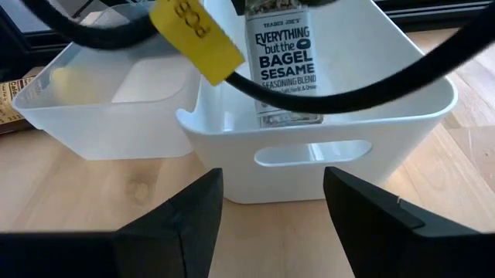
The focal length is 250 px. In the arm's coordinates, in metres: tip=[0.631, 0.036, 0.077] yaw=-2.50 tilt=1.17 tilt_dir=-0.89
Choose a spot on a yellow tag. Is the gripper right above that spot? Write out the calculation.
Yellow tag: at (182, 22)
Going straight down, the gripper lands at: (273, 247)
Offset right in the picture ≈ -0.023 m
Offset up in the picture ≈ 0.010 m
Picture right, in the arm's axes = (cos(yaw), sin(yaw)) = (cos(-2.50), sin(-2.50)) = (-0.801, -0.598)
Picture up, in the arm's axes = (-sin(yaw), cos(yaw)) = (0.598, -0.801)
Move = offset right × picture right + offset up × picture up = -0.023 × (-0.801, -0.598) + 0.010 × (0.598, -0.801) = (0.024, 0.006) m
Target = tip + move = (0.631, 0.036) + (0.024, 0.006) = (0.655, 0.042) m
Distance to move = √(0.024² + 0.006²) = 0.025 m
Lined up (within 0.02 m)? 0.025 ≥ 0.02, so no
